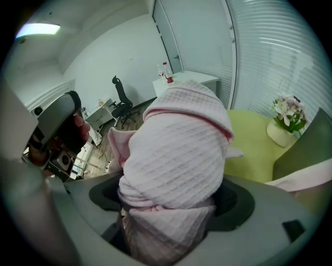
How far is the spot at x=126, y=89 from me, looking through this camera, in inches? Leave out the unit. 80.3
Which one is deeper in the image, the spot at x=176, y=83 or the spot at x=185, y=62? spot at x=185, y=62
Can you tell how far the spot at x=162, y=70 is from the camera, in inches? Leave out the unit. 25.1
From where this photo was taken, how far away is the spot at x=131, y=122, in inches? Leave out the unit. 81.0
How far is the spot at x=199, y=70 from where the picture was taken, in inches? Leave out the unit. 31.3
